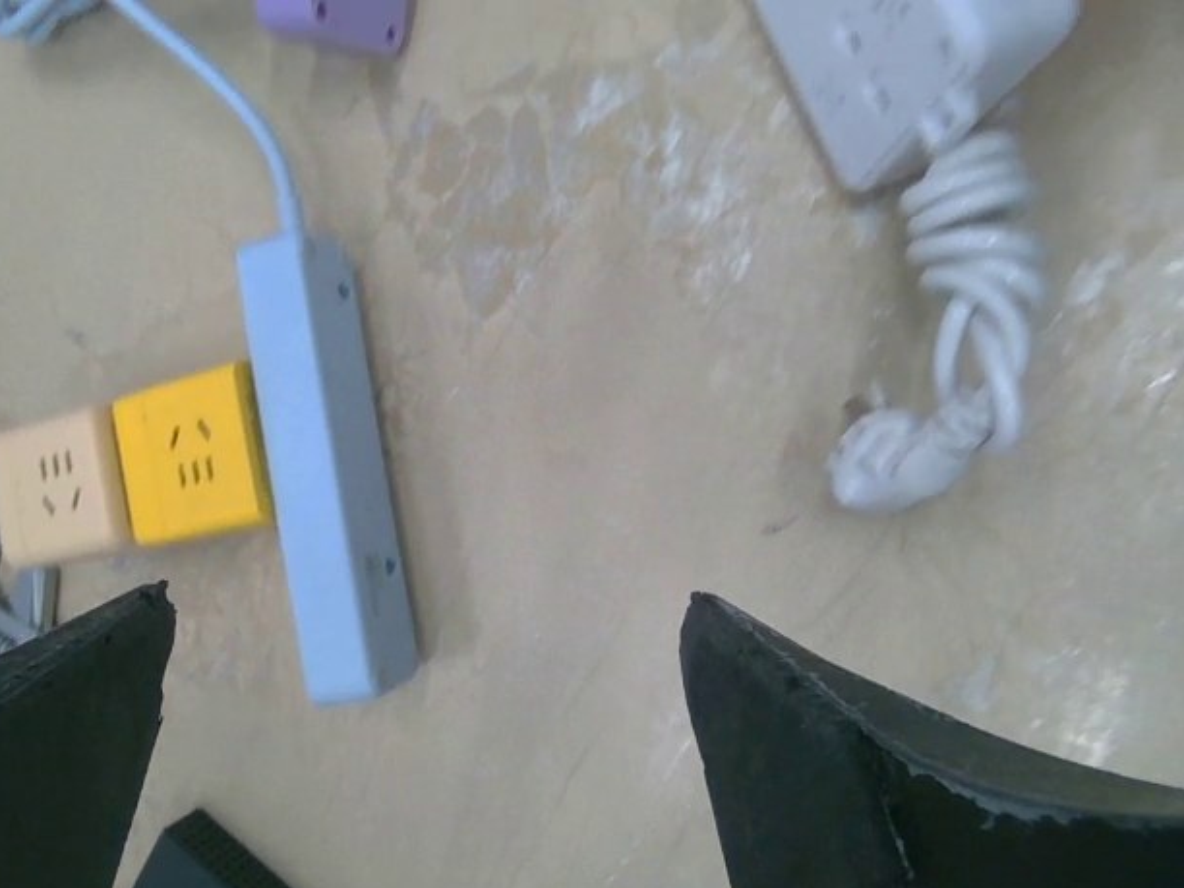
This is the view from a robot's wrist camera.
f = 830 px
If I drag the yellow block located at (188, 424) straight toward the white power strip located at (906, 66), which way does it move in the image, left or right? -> right
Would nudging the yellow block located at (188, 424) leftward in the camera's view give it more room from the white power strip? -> yes
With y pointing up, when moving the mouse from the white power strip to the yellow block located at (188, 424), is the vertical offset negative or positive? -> negative
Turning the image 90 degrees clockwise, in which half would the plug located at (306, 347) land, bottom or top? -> top
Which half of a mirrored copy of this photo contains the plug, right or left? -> right
